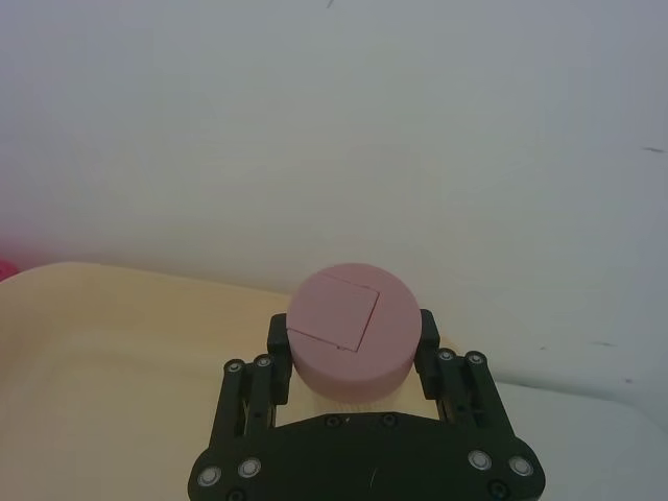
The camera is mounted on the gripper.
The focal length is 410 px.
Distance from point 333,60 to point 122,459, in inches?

11 in

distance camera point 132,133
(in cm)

28 cm

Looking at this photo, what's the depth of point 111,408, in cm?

30 cm

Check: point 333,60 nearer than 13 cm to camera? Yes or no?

no

